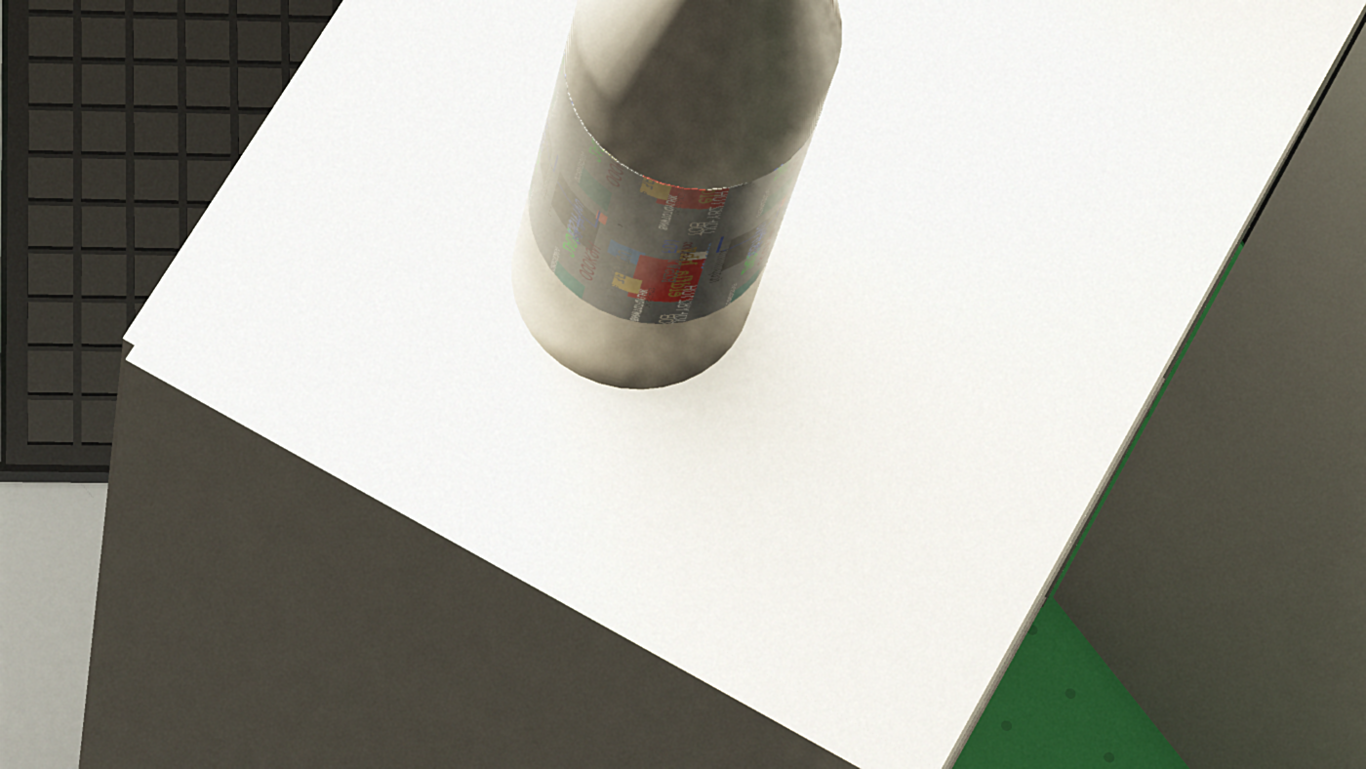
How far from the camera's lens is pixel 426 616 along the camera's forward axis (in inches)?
54.17

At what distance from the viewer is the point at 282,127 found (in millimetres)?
1365

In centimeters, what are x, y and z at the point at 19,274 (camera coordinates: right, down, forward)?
(-23.8, -3.9, 199.1)

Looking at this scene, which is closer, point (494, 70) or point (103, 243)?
point (494, 70)

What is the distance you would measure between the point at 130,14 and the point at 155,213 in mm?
82

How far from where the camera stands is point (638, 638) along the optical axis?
4.344 feet

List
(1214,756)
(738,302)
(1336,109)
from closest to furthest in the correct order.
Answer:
(738,302)
(1336,109)
(1214,756)

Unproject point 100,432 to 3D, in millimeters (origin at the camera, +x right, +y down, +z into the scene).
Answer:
(-206, 17, 1968)

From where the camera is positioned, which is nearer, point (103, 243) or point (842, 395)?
point (842, 395)

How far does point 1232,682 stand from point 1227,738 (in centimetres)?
3.6

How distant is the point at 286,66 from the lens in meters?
2.04

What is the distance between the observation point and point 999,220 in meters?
1.38

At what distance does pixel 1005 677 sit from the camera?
6.552 feet

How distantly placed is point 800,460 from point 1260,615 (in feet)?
1.80

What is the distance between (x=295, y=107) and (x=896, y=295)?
15.5 cm

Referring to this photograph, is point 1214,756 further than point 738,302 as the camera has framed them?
Yes

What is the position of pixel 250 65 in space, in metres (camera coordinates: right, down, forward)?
(-0.159, -0.117, 2.036)

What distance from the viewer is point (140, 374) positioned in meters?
1.34

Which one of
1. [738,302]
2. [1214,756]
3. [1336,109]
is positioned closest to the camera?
[738,302]

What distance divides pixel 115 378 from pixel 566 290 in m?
0.68

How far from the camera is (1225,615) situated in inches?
74.46

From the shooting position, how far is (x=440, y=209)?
1.36 meters

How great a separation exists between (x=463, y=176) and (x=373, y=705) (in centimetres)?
15.9
